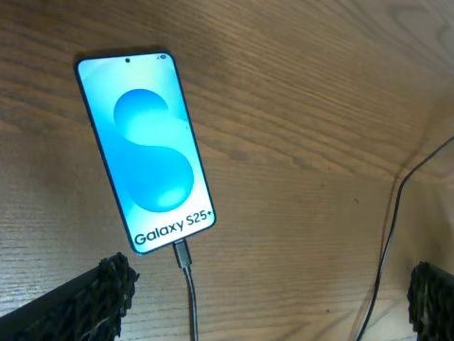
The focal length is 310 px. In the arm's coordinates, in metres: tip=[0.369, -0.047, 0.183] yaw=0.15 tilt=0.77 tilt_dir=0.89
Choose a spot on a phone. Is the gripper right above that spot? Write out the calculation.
Phone: at (130, 88)
Spot straight below the gripper: (136, 217)
Error right in the picture ≈ -0.007 m
Error up in the picture ≈ 0.101 m
Picture right, in the arm's axes = (cos(yaw), sin(yaw)) = (cos(0.15), sin(0.15)) = (0.989, 0.149)
Picture up, in the arm's axes = (-sin(yaw), cos(yaw)) = (-0.149, 0.989)
Move = error right · picture right + error up · picture up = -0.007 · (0.989, 0.149) + 0.101 · (-0.149, 0.989) = (-0.022, 0.099) m
New position = tip + move = (0.369, -0.047) + (-0.022, 0.099) = (0.347, 0.052) m
Length of the move = √((-0.022)² + 0.099²) = 0.101 m
Lined up (within 0.02 m)? 0.101 ≥ 0.02, so no
